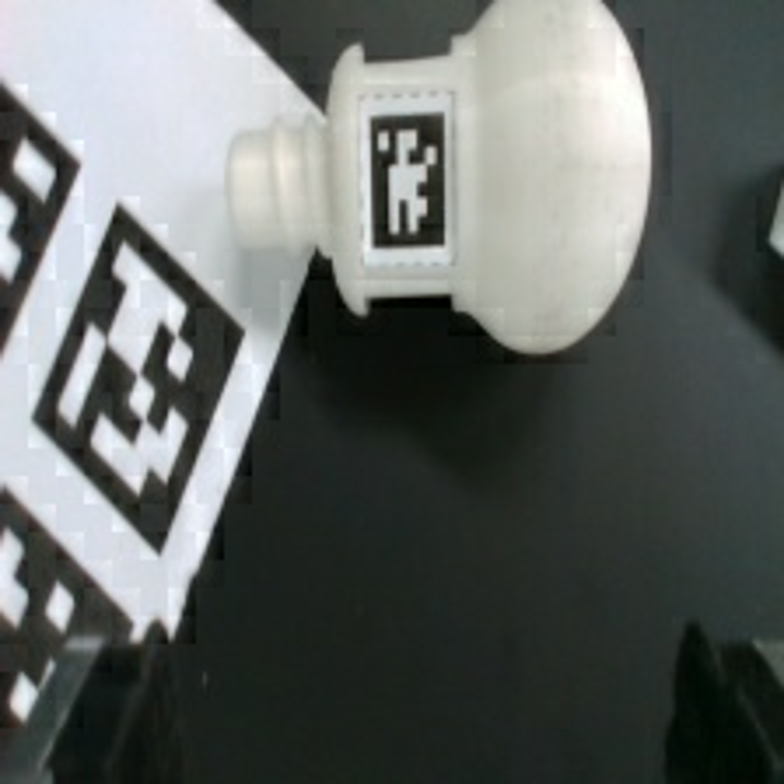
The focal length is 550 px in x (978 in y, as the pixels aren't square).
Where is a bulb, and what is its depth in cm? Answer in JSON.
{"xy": [505, 176], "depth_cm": 14.0}
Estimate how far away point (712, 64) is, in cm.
20.8
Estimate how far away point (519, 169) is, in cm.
13.9
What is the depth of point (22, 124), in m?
0.183
